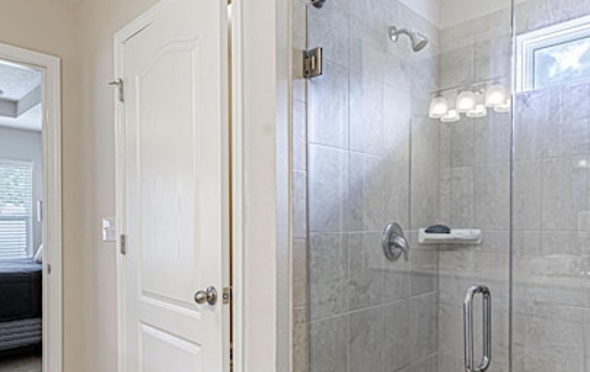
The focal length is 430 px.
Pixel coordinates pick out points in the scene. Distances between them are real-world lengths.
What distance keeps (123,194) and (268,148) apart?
1081 mm

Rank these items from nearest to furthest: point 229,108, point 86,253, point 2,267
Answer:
point 229,108 < point 86,253 < point 2,267

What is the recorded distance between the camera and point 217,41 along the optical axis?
166 centimetres

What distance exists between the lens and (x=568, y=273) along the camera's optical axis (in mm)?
1667

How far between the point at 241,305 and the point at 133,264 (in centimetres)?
85

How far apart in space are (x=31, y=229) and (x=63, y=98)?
4778mm

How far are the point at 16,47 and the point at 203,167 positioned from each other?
1.59 m

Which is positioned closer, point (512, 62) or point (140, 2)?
point (512, 62)

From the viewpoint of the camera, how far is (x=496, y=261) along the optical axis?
1758 mm

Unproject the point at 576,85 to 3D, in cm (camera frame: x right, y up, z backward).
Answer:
(109, 38, -171)

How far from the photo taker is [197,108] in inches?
68.7

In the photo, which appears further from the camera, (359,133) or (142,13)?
(142,13)

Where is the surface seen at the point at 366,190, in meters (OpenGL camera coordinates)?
(0.28, -0.02, -1.73)

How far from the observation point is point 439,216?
1809 mm

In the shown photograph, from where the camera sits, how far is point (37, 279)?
400 cm

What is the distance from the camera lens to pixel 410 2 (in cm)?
185

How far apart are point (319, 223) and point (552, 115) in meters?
1.04

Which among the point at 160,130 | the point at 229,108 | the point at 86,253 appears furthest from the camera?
the point at 86,253

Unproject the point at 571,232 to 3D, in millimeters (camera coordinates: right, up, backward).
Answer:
(1066, -183, -1656)

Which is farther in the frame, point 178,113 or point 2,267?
point 2,267

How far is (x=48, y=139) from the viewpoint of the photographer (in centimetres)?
259

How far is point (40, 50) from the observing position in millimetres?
2597

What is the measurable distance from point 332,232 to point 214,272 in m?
0.47
